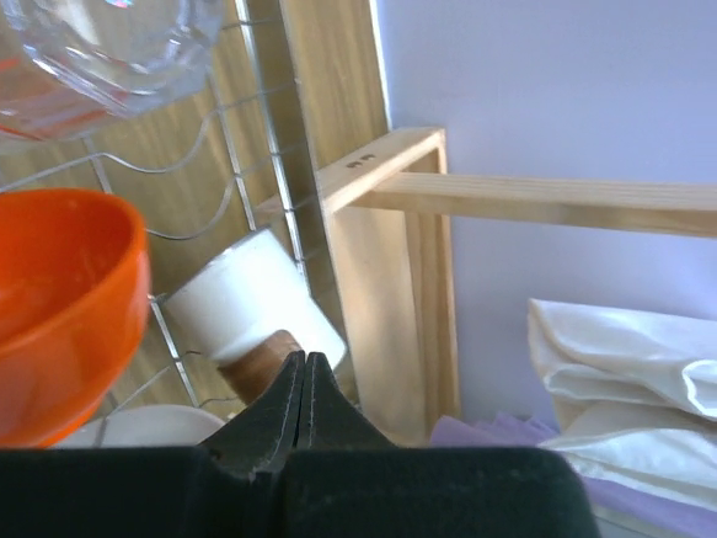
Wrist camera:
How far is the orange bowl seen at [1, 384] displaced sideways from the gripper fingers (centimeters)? 8 centimeters left.
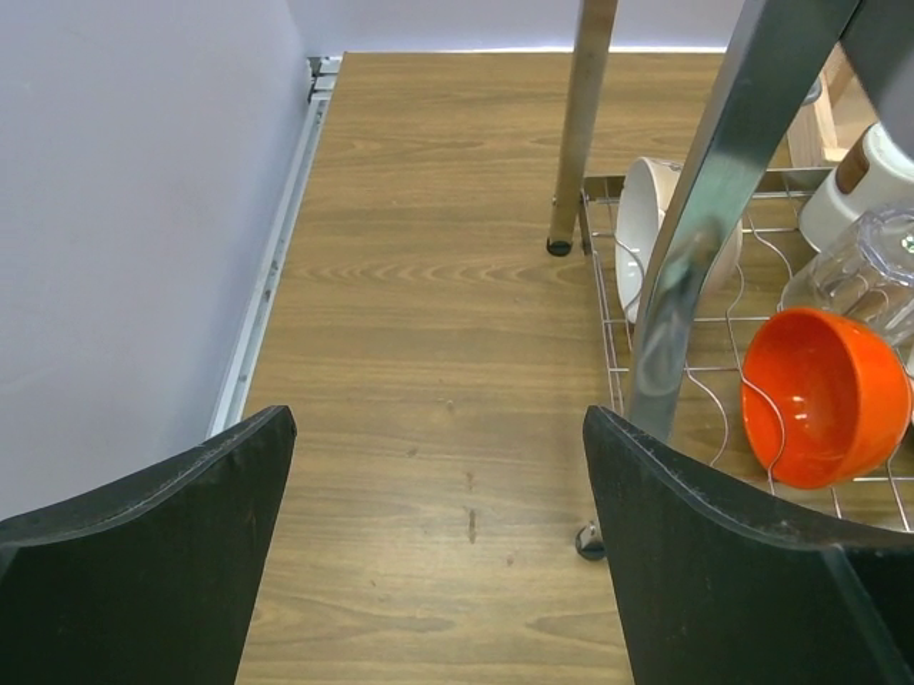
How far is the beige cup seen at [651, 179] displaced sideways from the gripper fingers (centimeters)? 14 centimeters right.
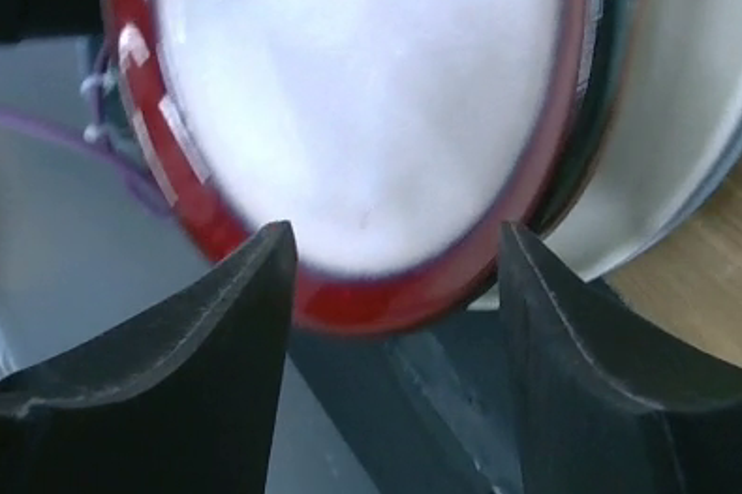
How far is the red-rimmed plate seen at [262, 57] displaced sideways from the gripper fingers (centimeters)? 5 centimeters left.
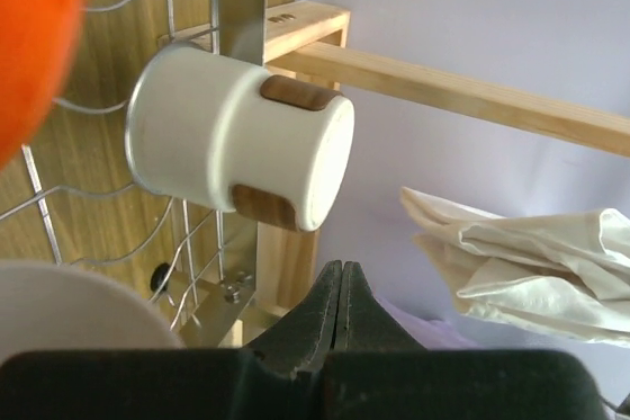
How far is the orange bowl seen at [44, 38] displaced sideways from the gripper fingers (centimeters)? 3 centimeters left.
